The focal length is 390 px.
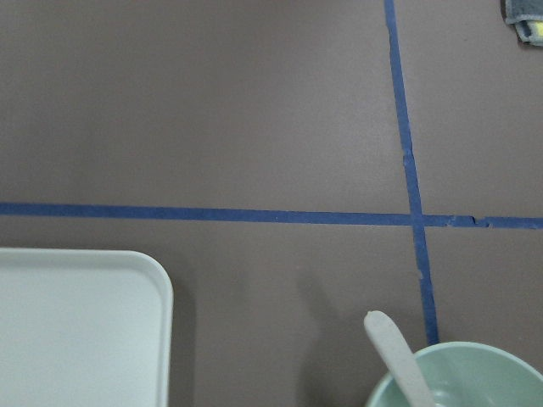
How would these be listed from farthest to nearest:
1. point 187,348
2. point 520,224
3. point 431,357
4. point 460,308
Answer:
point 520,224
point 460,308
point 187,348
point 431,357

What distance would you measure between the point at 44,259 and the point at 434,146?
1.056 feet

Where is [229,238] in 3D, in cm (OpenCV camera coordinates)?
(-3.3, 2.5, 30.3)

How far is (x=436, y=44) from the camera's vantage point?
1.242ft

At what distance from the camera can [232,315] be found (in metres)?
0.284

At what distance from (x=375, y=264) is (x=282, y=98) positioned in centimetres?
16.2

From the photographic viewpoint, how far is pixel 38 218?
0.298 metres

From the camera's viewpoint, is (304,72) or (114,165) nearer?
(114,165)

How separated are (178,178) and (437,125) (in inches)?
8.99

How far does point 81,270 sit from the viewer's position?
0.286 meters

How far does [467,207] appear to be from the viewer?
1.065 feet

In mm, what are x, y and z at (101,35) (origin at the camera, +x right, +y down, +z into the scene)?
(-153, -154, 354)

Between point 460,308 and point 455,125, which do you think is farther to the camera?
point 455,125

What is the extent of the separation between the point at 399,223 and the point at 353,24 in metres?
0.200

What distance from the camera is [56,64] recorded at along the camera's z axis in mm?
341

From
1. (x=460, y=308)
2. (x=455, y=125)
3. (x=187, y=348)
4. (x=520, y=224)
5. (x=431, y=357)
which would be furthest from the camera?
(x=455, y=125)

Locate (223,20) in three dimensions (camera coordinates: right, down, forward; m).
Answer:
(-0.045, -0.173, 0.369)

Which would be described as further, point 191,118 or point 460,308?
point 191,118

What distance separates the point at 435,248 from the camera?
312 millimetres

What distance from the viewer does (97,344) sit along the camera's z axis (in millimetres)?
271

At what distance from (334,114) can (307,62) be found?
0.058m

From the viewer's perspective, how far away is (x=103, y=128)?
0.325 metres

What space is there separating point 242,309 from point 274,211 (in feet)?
0.260
